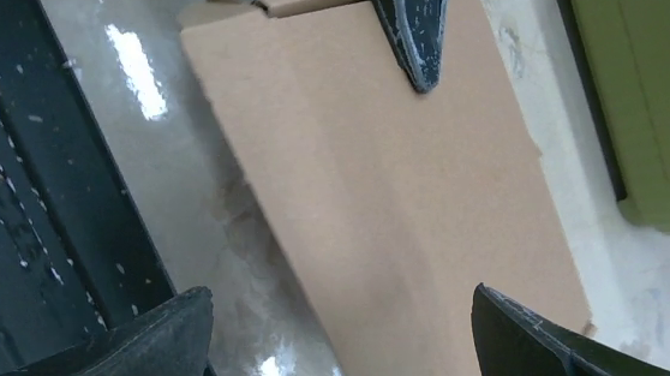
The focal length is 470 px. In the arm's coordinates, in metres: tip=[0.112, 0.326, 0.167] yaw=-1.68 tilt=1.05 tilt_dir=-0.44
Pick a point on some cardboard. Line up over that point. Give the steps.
Cardboard: pixel (402, 198)
Where the gripper would land: (332, 295)
Error right in the image ≈ 0.033 m
Error up in the image ≈ 0.036 m
Image right, in the arm's axes = (cos(yaw), sin(yaw)) = (cos(-1.68), sin(-1.68)) = (-0.109, -0.994)
Image up, in the arm's axes = (-sin(yaw), cos(yaw)) = (0.994, -0.109)
Move = error right * image right + error up * image up = 0.033 * (-0.109, -0.994) + 0.036 * (0.994, -0.109) = (0.032, -0.037) m
New position = tip + move = (0.112, 0.326) + (0.032, -0.037) = (0.144, 0.289) m
Distance to move = sqrt(0.032^2 + (-0.037)^2) = 0.049 m
Lined up before moving (within 0.02 m)? 0.049 >= 0.02, so no
